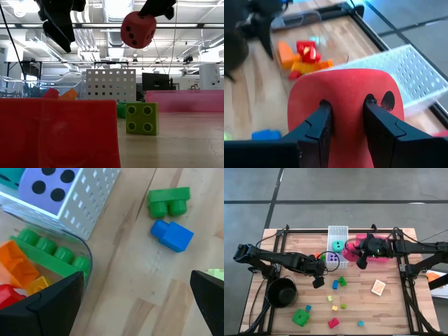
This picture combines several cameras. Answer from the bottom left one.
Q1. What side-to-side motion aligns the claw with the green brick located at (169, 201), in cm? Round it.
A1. 6 centimetres right

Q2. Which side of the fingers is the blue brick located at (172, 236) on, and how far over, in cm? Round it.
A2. 6 centimetres right

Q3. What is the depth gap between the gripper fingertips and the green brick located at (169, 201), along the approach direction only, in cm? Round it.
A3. 16 centimetres

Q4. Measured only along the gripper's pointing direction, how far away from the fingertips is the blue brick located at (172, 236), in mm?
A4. 135 millimetres

